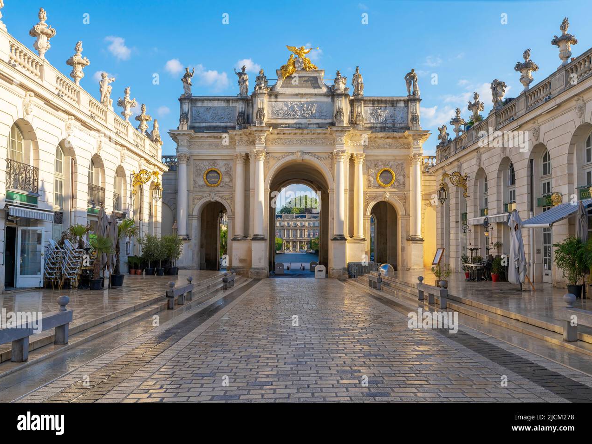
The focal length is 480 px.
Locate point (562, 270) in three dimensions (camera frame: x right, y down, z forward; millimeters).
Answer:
(9220, 1694, 16645)

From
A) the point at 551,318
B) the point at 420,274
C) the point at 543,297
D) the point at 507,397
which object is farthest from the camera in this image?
the point at 420,274

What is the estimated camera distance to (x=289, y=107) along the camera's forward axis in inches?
1264

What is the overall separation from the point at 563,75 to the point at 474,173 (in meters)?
9.08

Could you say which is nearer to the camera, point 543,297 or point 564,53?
point 543,297

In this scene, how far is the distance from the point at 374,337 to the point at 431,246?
89.1ft

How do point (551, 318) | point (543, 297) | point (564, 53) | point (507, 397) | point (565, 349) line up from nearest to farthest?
point (507, 397) → point (565, 349) → point (551, 318) → point (543, 297) → point (564, 53)

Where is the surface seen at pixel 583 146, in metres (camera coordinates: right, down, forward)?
(9.69, -2.54, 16.22)

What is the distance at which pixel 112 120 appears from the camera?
2273 cm

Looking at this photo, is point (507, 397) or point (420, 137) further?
point (420, 137)

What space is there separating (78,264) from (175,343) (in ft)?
31.7

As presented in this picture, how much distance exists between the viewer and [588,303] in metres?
12.0

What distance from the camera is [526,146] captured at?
1932cm

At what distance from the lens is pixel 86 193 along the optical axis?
777 inches

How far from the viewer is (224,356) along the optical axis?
290 inches

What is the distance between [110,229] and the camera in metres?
17.3

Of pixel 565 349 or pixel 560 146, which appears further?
pixel 560 146

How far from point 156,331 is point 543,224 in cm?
1206

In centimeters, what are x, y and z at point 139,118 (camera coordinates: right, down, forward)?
(-989, -654, 3031)

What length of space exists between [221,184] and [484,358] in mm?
27584

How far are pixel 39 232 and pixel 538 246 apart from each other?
1842 centimetres

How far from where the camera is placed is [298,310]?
13.2 m

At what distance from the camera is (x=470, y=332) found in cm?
953
